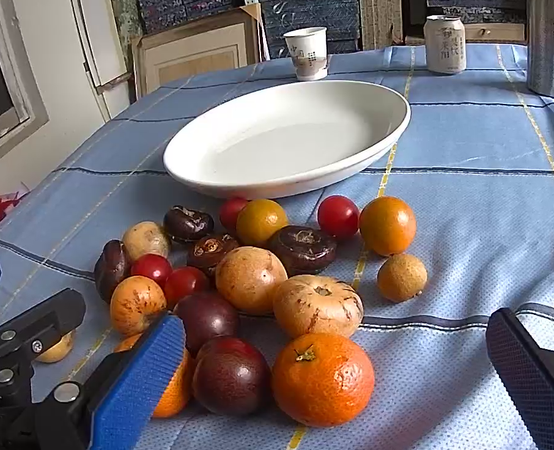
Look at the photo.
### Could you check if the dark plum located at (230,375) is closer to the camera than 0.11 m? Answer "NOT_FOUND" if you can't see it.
no

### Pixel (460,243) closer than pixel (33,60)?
yes

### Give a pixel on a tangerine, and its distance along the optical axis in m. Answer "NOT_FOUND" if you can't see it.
(323,378), 0.144 m

